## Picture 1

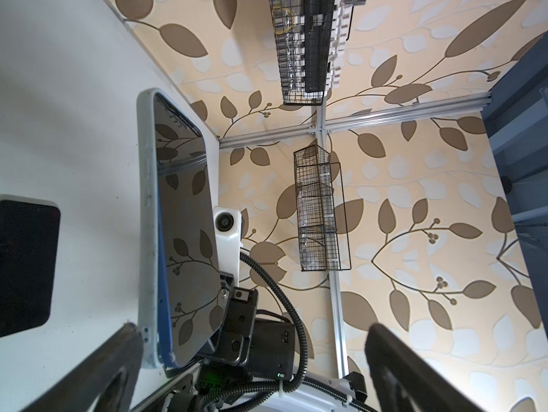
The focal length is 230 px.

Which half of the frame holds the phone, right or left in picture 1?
Left

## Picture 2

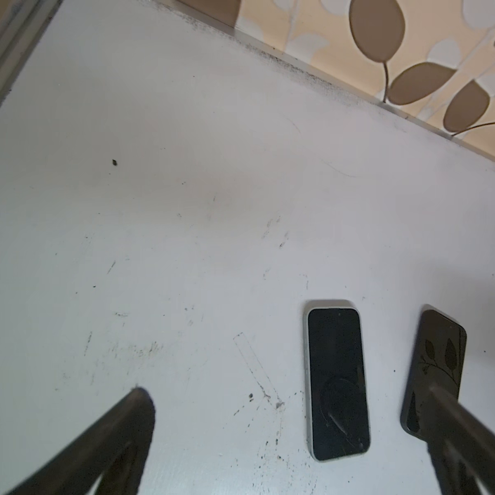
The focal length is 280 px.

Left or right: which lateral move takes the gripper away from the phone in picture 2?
Left

